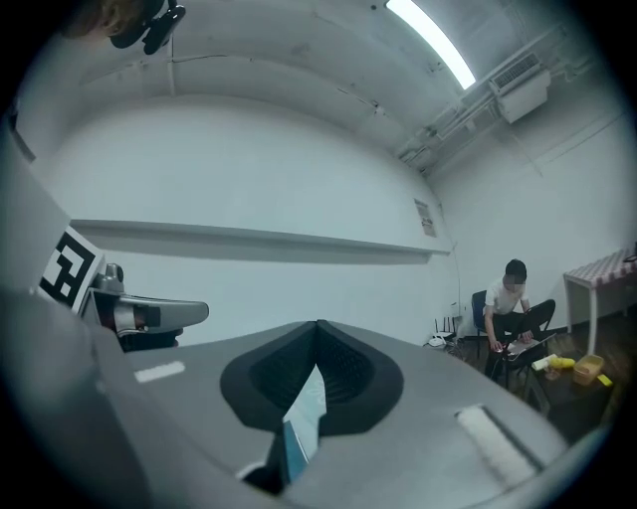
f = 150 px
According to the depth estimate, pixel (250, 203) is 0.88 m from the camera.
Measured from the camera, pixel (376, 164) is 1.61 m away.
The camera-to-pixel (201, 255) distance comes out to 0.81 m.
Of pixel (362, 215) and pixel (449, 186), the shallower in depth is pixel (362, 215).
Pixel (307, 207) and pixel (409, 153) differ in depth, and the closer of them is pixel (307, 207).
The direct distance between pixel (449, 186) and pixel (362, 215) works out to 2.01 m.
